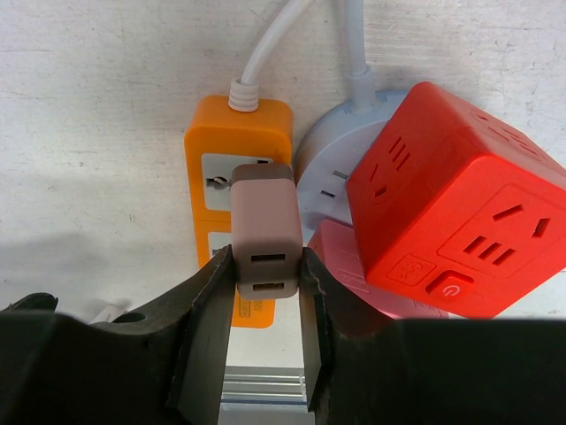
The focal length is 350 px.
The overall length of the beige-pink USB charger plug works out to 6 centimeters.
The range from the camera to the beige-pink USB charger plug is 13 centimeters.
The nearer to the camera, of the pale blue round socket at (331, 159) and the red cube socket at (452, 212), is the red cube socket.
